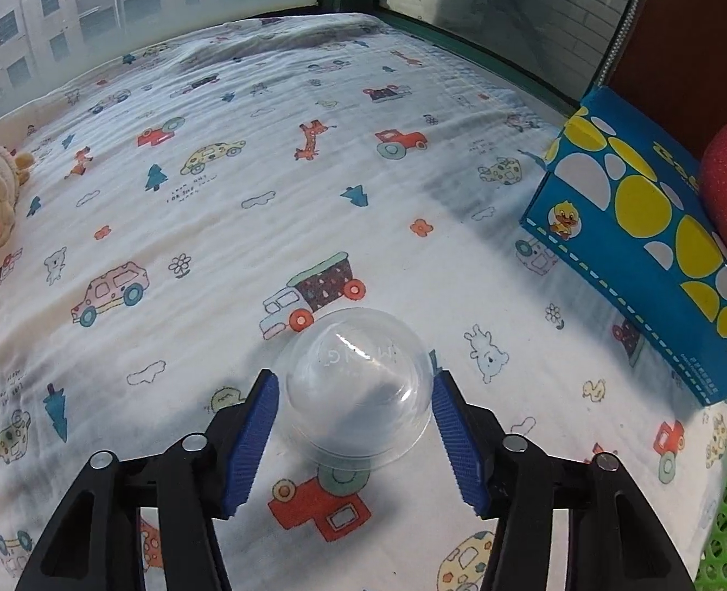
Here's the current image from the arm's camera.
**I'm trying to tell which is farther from the camera, pixel (340, 284) or pixel (240, 21).**
Pixel (240, 21).

**Depth-wise, pixel (489, 20) or pixel (438, 416): which comes first?**
Pixel (438, 416).

**Depth estimate for pixel (166, 171), please. Answer in centimetres.**
About 19.5 cm.

**Range to pixel (209, 67), in centimetres?**
About 29.1 cm.

**the depth at pixel (247, 66), in centimetres?**
About 29.1 cm.

